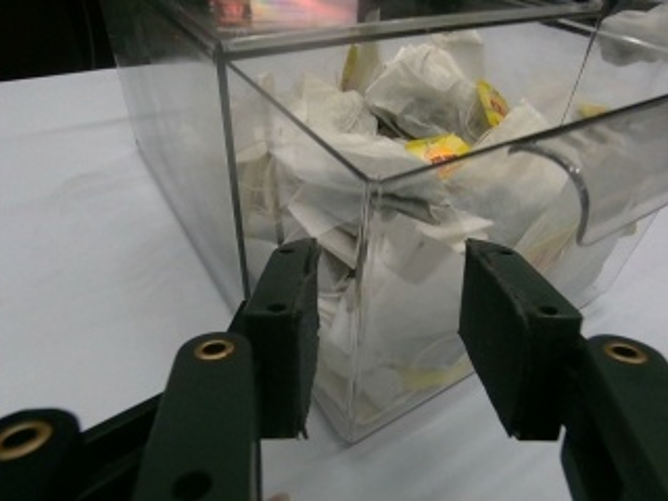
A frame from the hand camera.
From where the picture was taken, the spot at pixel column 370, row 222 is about 81 mm away.
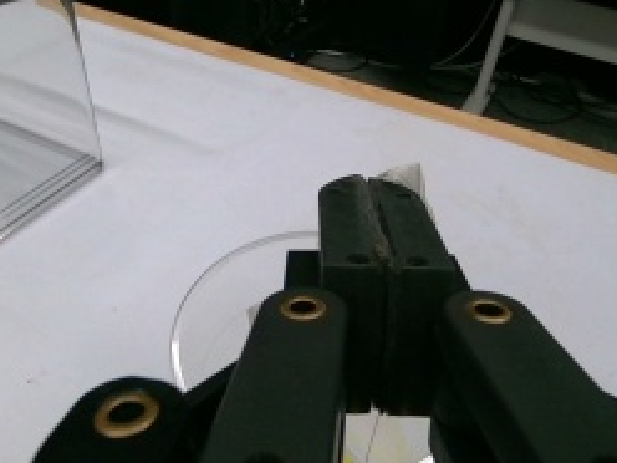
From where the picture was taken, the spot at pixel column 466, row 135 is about 375 mm away.
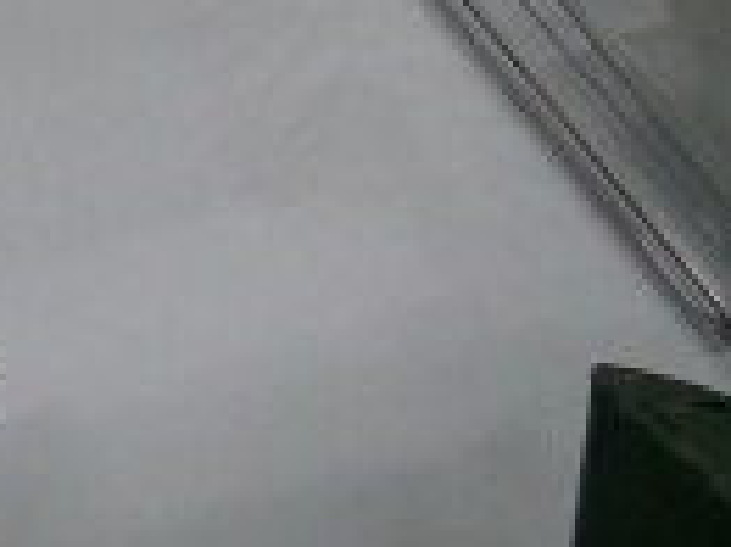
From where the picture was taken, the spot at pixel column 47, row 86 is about 153 mm away.
